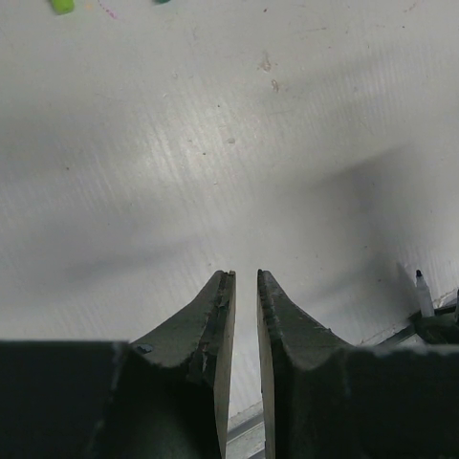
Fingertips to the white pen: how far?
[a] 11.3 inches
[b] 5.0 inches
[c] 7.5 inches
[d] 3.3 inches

c

